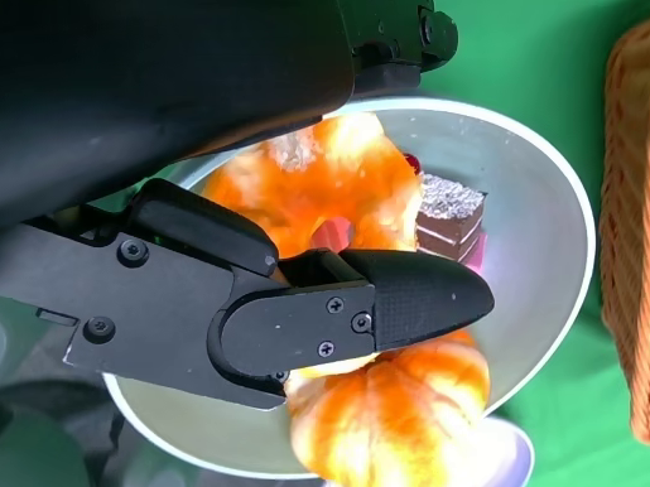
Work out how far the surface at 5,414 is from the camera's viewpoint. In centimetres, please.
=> 34.1
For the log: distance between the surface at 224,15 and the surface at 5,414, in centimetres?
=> 35.9
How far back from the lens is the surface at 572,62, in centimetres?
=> 25.4
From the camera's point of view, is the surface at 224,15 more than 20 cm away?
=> No.
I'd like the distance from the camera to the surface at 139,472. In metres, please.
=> 0.395
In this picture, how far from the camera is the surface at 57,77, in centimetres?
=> 6.4
